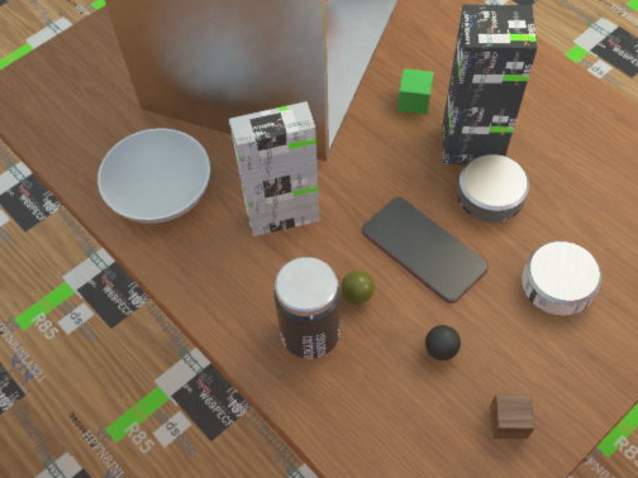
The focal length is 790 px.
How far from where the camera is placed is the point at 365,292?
0.901 metres

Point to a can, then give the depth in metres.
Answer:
[561,277], 0.902 metres

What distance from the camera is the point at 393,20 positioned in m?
1.173

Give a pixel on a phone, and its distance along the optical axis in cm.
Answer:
(425, 249), 95.7 cm

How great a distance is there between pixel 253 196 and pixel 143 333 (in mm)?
764

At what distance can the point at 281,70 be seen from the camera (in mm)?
925

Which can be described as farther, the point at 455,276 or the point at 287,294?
the point at 455,276

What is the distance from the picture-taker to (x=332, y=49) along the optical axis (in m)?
1.130

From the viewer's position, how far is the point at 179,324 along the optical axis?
0.925 metres

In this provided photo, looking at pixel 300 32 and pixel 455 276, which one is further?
pixel 455 276

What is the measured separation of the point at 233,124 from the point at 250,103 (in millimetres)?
163

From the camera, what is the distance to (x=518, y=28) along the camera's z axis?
2.857 ft

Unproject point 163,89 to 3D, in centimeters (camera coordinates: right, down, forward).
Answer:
(-20.3, -19.5, 103.9)

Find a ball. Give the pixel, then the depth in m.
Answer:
(442, 343), 0.860 m

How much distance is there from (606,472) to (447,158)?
2.443 ft

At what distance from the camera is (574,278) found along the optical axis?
35.45 inches

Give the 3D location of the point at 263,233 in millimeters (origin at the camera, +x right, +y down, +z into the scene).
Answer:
(-69, -7, 982)

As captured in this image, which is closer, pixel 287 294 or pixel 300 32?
pixel 287 294

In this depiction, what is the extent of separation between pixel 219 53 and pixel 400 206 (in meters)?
0.287

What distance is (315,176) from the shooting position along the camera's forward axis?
0.911 m

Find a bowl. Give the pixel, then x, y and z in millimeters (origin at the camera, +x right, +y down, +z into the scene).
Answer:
[153, 175], at (-216, -83, 1032)
